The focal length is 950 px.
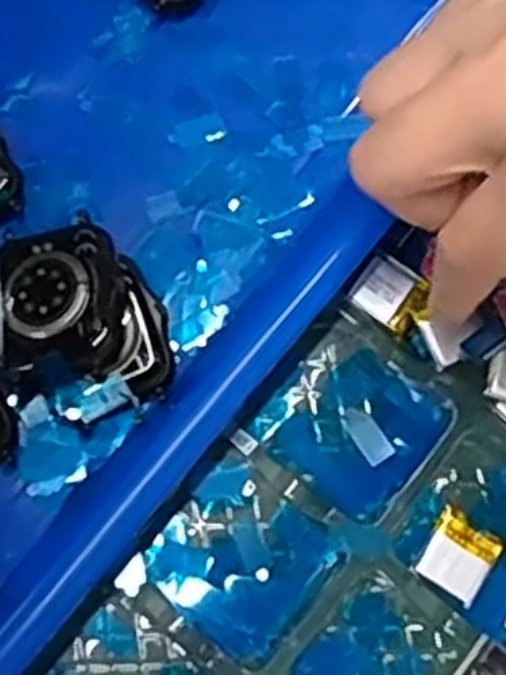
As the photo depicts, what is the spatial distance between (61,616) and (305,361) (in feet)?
0.32

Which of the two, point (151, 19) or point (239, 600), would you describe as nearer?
point (239, 600)

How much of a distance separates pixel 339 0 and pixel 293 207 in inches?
2.86

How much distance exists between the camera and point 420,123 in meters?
0.21

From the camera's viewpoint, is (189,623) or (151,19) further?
(151,19)

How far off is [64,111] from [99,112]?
1.1cm

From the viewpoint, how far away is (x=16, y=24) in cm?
28.8

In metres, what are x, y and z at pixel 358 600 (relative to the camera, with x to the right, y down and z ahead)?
(0.029, 0.073, 0.268)

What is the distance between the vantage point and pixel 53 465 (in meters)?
0.26

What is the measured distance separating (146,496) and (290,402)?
0.05 meters

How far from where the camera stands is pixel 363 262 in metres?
0.29

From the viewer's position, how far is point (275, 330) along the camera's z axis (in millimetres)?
277

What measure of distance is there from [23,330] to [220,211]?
6.9cm

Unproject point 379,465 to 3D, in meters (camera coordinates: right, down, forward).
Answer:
(0.036, 0.036, 0.274)

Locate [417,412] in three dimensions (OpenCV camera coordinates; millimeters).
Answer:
(48, 22, 280)

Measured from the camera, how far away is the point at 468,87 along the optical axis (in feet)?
0.67

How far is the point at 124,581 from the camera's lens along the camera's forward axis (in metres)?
0.26

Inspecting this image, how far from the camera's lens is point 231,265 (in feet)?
0.90

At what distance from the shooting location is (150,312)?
0.856 ft

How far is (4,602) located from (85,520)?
0.03 meters
